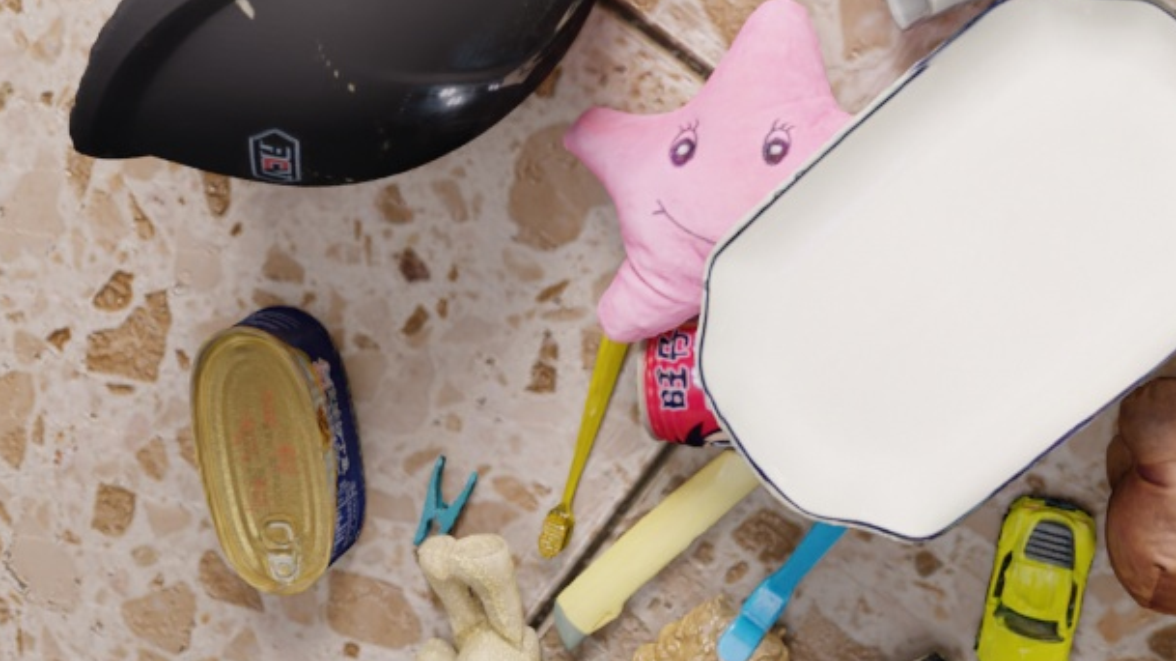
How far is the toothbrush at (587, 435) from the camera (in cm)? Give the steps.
Edges: (615, 340), (548, 558)
Physical span parallel to the image plane ≈ 11.8 cm
Span in the image = √((615 - 548)² + (558 - 340)²) = 228 px
Focal length ≈ 1770 px
Depth = focal length · physical span / span in the image = 1770 · 11.8 / 228 = 91.6 cm
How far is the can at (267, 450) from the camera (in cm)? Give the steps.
Edges: (251, 314), (305, 589)
Physical span parallel to the image plane ≈ 15.0 cm
Span in the image = √((305 - 251)² + (589 - 314)²) = 280 px
Depth = focal length · physical span / span in the image = 1770 · 15.0 / 280 = 94.8 cm
